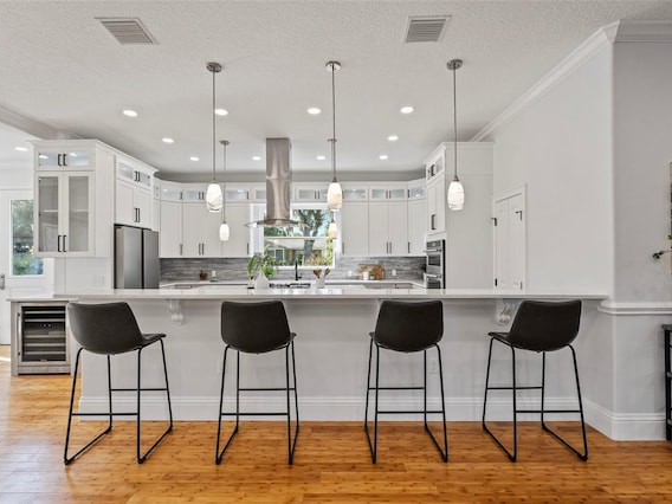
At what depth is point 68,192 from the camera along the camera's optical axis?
4456 mm

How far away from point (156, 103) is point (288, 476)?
11.3ft

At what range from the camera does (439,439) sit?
272 centimetres

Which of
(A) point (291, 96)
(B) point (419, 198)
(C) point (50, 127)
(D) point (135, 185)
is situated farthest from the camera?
(B) point (419, 198)

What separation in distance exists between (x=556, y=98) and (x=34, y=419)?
5.01m

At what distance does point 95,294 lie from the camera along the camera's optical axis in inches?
116

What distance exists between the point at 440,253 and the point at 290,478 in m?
3.29

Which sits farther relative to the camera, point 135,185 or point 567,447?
point 135,185

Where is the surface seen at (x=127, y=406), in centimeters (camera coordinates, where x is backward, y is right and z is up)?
(-308, -165, -122)

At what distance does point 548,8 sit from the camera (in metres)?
2.42

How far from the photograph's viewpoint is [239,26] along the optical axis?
2.55 meters

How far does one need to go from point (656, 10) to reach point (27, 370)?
21.1 ft

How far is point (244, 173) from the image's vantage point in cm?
678

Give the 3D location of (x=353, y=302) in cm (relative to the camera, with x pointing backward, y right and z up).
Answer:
(-304, 13, -39)

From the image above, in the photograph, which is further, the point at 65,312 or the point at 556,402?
the point at 65,312

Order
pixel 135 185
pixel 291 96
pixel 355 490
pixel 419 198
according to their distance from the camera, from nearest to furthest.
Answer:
1. pixel 355 490
2. pixel 291 96
3. pixel 135 185
4. pixel 419 198

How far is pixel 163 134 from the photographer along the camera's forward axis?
4.70 meters

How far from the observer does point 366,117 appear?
4190 mm

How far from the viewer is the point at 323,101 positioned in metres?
3.75

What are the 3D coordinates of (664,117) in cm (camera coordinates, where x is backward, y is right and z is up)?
(-272, 226, 93)

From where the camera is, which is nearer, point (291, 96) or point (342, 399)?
point (342, 399)

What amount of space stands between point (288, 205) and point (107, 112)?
219 centimetres

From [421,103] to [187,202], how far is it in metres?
4.35
